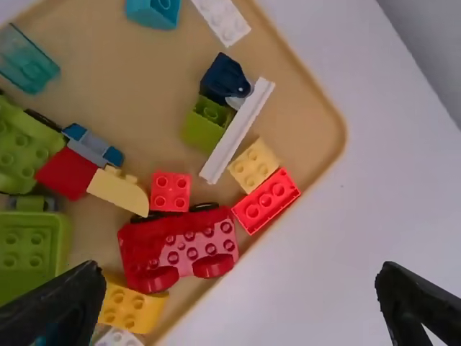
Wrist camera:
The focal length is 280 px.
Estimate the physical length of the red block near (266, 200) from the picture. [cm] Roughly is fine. 6
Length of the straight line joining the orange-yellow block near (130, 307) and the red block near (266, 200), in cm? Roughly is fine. 15
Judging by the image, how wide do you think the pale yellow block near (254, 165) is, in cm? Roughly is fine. 3
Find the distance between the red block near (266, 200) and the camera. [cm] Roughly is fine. 26
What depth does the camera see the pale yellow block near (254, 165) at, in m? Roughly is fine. 0.25
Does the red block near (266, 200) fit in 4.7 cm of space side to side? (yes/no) yes
